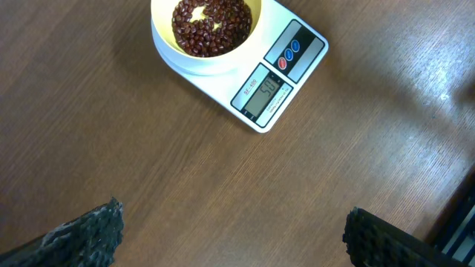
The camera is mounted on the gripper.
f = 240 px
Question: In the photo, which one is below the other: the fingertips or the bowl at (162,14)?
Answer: The fingertips.

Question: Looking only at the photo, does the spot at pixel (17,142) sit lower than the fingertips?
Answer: No.

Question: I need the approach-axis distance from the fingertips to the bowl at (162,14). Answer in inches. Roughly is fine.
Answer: 9 inches.

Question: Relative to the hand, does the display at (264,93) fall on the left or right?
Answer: Right.

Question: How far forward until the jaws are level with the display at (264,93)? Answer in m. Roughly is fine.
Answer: 0.23 meters.

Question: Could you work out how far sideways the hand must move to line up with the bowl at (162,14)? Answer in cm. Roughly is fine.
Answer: Left by 8 centimeters.

